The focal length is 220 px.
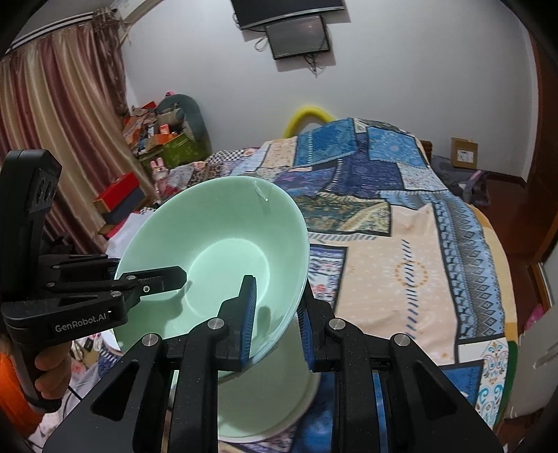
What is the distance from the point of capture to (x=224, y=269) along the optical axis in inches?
6.11

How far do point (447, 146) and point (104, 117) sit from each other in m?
2.734

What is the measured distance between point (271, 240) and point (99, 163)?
186.5cm

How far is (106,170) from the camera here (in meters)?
1.322

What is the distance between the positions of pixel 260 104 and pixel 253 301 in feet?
5.424

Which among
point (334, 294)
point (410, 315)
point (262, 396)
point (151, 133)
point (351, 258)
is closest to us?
point (262, 396)

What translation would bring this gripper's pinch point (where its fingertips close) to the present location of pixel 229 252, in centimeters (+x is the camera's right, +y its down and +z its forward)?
(-3.4, -2.0, 3.3)

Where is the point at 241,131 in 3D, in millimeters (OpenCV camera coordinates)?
(-255, -820, 1615)

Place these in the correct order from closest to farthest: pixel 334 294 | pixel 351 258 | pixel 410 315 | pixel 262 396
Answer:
1. pixel 262 396
2. pixel 410 315
3. pixel 334 294
4. pixel 351 258

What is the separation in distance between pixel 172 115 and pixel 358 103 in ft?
4.674

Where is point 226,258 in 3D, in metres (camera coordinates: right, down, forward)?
(-0.034, 0.020, 0.160)

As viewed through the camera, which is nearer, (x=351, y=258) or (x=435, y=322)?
(x=435, y=322)

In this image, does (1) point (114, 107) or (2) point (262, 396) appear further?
(1) point (114, 107)

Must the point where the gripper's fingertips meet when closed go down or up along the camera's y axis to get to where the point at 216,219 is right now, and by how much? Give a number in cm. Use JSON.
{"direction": "up", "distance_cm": 4.6}

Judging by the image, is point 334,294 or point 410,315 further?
point 334,294

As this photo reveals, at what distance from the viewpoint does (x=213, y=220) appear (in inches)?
6.56

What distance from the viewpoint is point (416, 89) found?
3.159 ft

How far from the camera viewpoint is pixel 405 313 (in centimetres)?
21.4

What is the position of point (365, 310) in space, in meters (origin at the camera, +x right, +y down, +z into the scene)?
(0.114, 0.097, 0.236)

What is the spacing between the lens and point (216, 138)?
1.722m

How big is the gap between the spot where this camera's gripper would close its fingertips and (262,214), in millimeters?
52

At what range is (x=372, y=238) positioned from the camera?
1.059 ft

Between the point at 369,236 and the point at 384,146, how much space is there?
0.452 metres

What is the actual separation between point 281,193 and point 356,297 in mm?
194

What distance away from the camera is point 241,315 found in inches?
3.25

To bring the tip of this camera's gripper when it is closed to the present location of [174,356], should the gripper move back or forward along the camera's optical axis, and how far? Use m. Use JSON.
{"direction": "back", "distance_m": 0.068}

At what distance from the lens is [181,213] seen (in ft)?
0.533
